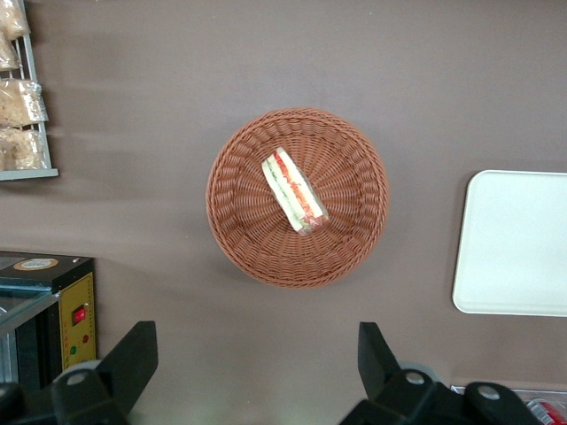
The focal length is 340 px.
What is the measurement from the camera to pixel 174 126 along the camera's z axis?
1.923 feet

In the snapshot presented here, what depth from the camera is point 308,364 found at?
0.67 meters

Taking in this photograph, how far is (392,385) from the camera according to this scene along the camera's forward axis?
101mm

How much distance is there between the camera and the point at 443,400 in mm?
100

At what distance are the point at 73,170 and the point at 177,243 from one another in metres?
0.22

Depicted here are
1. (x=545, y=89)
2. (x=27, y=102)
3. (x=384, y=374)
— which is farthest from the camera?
(x=545, y=89)

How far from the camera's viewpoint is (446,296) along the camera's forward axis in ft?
2.10

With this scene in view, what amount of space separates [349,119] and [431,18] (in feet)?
0.68

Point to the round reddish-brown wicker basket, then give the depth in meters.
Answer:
[230,230], 0.585 meters

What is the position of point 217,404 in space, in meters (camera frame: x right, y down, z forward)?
(-0.137, 0.375, 0.684)

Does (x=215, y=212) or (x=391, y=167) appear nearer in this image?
(x=215, y=212)

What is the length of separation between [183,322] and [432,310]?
0.47 meters

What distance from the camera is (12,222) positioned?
0.62m

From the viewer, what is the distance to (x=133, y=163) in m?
0.60

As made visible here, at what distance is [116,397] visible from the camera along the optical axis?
11.4 cm

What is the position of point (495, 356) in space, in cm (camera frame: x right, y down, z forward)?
(40.7, 27.0, 66.1)

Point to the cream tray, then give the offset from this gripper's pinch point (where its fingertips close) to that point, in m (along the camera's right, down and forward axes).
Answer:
(518, 243), offset (0.434, -0.004, 0.456)

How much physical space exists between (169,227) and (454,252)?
0.52 m

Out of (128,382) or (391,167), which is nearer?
(128,382)

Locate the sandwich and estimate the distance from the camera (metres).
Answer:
(295,191), 0.504 metres

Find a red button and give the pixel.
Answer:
[79,315]
